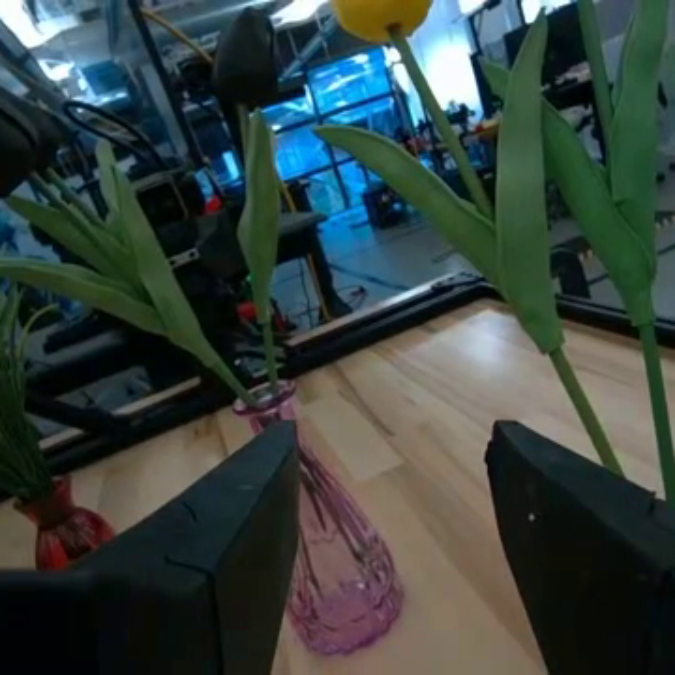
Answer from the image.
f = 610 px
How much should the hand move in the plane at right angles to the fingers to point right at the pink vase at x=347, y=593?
left by 0.9 cm, then down by 18.5 cm
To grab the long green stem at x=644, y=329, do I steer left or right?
right
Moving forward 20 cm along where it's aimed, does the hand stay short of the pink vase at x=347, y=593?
no
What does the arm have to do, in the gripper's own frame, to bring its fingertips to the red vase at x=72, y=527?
left by 18.8 cm, then down by 19.8 cm, then forward by 23.0 cm
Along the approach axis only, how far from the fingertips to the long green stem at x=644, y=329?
7.9 cm
